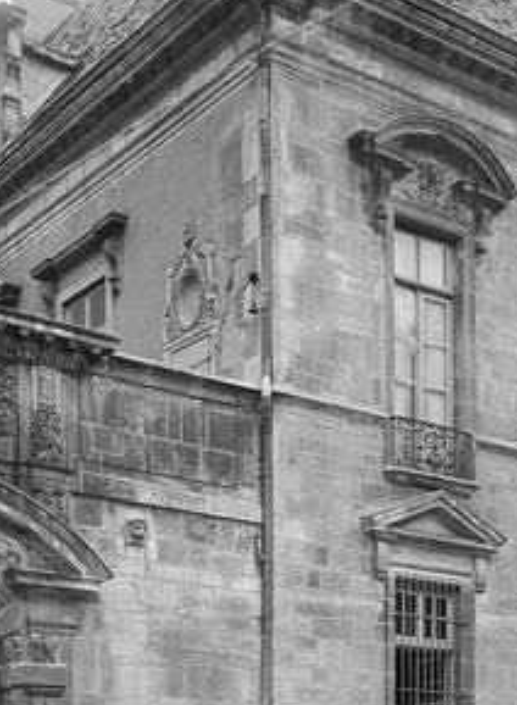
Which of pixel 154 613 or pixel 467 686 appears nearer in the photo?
pixel 154 613

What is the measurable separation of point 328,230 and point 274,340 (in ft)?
4.82

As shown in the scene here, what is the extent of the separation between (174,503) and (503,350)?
5.38m

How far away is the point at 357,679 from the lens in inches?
600

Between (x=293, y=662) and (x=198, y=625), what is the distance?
124 centimetres

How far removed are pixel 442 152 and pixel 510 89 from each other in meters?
1.29

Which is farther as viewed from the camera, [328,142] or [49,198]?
[49,198]

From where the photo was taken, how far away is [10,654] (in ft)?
40.9

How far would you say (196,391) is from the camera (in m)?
14.4

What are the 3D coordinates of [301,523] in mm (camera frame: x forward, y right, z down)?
(15032, 420, 1681)

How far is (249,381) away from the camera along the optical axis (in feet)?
49.6

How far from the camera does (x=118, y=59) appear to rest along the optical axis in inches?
667

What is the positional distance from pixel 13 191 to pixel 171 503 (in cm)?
710

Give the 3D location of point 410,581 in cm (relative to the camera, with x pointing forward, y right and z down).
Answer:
(1616, 161, 242)

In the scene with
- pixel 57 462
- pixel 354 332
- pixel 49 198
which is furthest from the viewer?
pixel 49 198

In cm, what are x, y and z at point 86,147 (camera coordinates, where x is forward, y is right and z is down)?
(1808, -203, -241)

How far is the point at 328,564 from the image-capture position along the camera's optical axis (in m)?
15.2

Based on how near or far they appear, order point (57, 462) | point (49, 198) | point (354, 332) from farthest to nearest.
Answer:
point (49, 198) → point (354, 332) → point (57, 462)

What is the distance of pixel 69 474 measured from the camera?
1315cm

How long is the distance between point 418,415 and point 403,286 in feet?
4.69

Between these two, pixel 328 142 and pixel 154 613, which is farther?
pixel 328 142

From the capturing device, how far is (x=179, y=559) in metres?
13.9

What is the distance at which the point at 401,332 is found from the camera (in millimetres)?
16767
